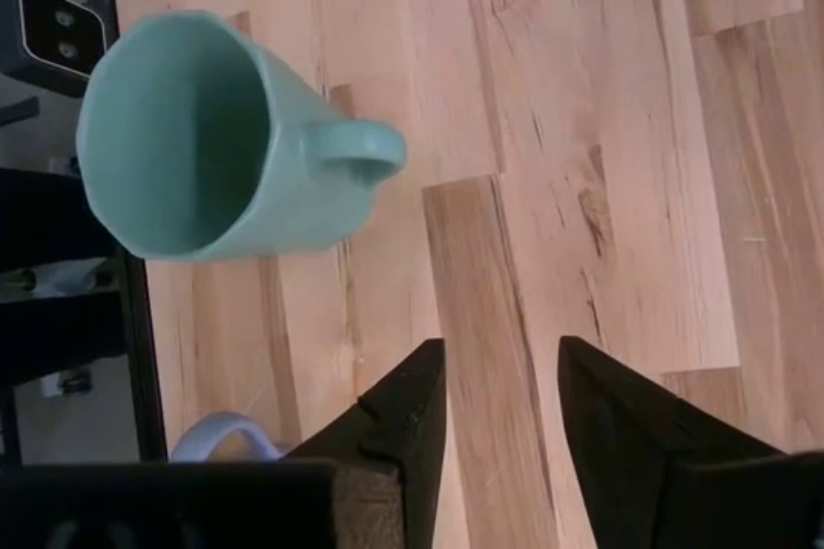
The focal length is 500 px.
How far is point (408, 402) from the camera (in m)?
0.073
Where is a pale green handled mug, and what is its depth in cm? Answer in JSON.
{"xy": [204, 135], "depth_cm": 22.7}
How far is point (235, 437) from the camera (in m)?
0.275
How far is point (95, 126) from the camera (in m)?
0.186
